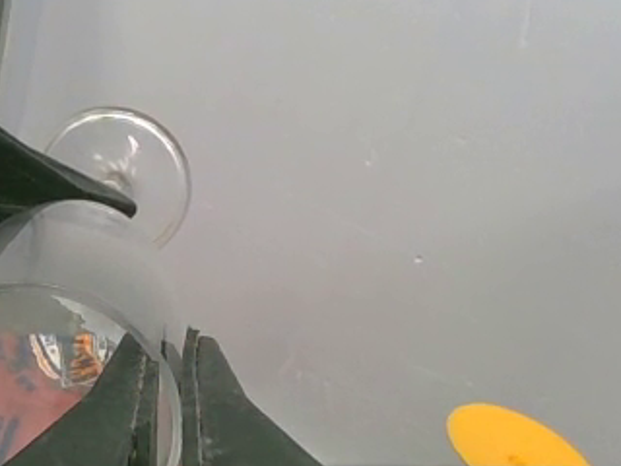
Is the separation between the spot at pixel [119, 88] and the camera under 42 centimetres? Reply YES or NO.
NO
